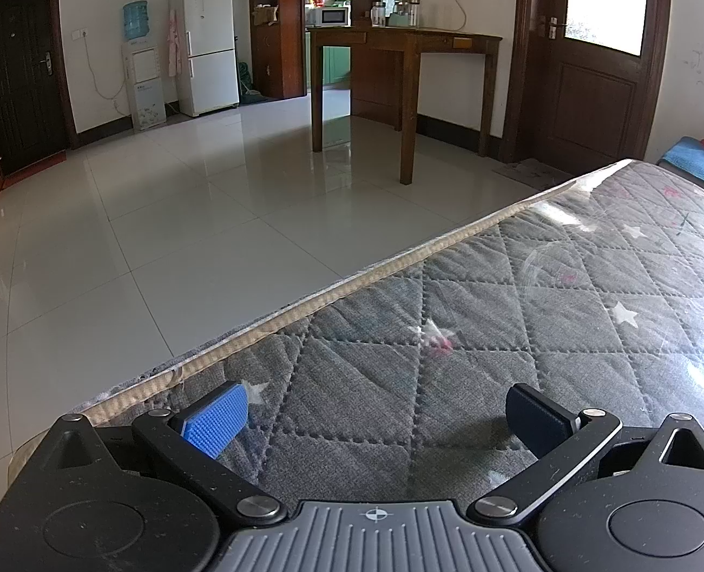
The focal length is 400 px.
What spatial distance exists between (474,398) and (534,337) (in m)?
0.052

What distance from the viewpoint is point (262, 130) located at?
2924 millimetres

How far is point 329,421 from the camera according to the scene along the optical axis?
152mm

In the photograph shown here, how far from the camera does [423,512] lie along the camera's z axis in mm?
58

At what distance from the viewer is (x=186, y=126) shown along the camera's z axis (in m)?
3.251

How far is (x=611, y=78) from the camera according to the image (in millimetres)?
1660

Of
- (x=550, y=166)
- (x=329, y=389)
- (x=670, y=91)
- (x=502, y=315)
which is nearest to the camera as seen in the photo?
(x=329, y=389)

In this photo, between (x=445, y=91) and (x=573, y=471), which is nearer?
(x=573, y=471)

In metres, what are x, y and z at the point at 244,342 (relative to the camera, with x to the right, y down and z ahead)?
(-0.052, 0.027, 0.188)

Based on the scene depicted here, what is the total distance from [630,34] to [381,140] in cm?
175.2

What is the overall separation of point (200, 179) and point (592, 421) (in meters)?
2.348

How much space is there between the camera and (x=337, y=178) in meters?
2.068

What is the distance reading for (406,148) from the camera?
1.867 meters

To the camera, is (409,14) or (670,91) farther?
(409,14)

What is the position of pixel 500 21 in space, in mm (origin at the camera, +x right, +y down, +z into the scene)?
(833, -1542, 1866)

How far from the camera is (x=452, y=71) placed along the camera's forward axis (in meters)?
2.261

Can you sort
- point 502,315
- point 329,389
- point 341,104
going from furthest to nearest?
point 341,104, point 502,315, point 329,389

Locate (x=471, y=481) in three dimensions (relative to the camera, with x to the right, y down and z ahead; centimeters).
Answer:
(4.2, 7.0, 12.8)

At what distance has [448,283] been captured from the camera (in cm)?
22.0

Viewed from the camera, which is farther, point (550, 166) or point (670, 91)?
point (550, 166)

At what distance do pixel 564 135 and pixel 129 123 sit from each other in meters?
3.925

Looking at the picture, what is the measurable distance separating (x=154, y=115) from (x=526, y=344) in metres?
4.285

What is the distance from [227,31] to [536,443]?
4304 mm
